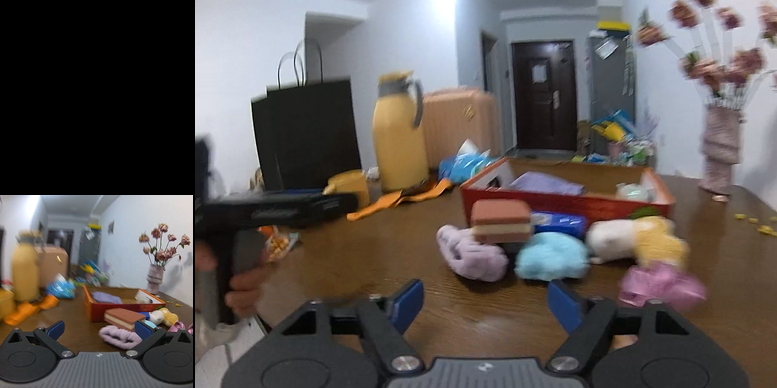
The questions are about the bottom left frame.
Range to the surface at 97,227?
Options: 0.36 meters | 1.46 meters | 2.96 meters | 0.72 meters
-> 2.96 meters
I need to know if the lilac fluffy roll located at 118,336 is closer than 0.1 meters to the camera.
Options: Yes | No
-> No
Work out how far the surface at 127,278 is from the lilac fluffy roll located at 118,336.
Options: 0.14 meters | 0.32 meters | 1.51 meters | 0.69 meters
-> 1.51 meters
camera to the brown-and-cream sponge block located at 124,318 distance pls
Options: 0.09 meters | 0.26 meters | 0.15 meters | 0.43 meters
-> 0.26 meters
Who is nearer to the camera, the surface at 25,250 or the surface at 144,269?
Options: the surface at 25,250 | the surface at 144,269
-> the surface at 25,250
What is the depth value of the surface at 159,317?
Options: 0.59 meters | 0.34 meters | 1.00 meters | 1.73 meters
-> 0.34 meters
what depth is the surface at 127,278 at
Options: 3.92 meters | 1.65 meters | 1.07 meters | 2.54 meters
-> 1.65 meters
